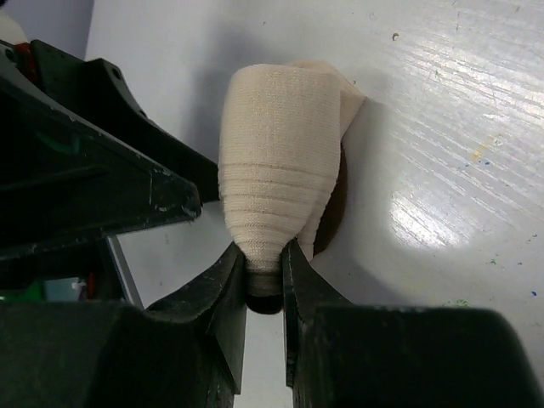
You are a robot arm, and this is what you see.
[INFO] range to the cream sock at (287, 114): 5 in.
